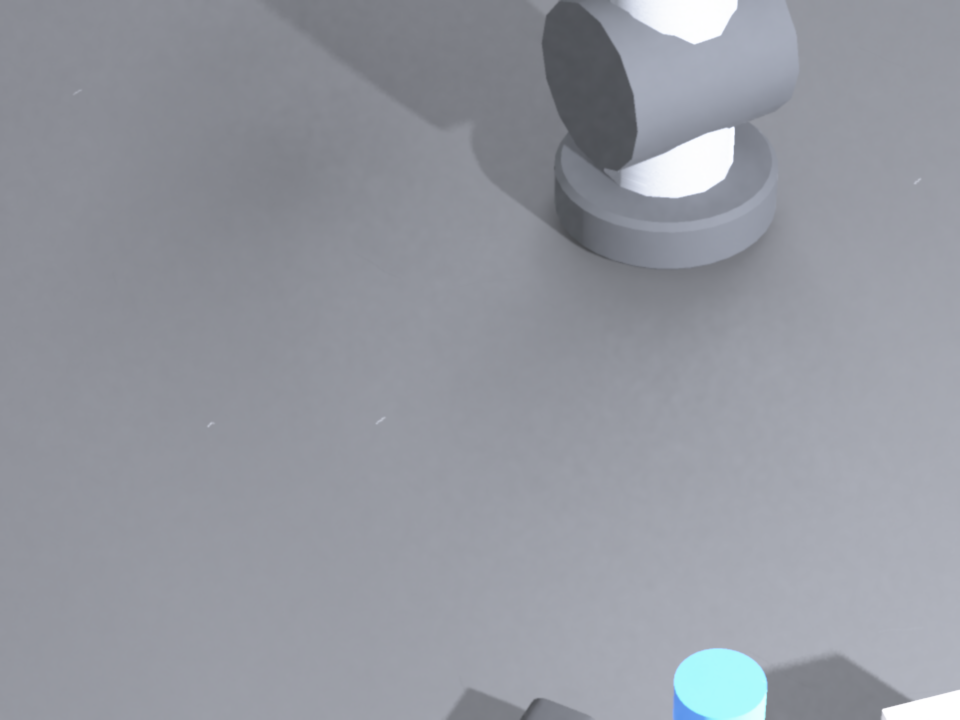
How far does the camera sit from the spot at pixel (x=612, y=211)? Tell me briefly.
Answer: I'd say 1.42 meters.
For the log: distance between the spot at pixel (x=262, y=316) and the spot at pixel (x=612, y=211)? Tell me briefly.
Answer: Roughly 0.21 meters.
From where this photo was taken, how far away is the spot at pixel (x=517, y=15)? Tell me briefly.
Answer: 1.64 meters or so.
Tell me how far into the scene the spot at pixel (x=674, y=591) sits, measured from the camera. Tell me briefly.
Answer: Roughly 1.24 meters from the viewpoint.
